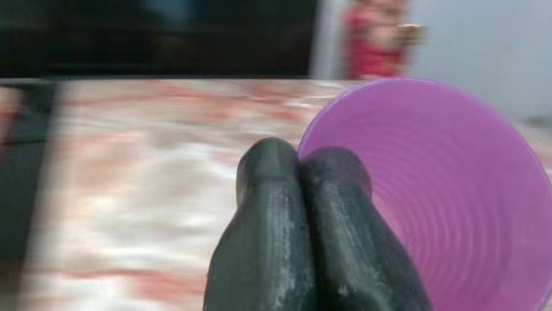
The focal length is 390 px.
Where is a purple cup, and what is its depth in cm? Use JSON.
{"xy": [463, 193], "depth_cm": 13.3}
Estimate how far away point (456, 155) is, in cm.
13.1
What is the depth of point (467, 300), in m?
0.116
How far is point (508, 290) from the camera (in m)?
0.107
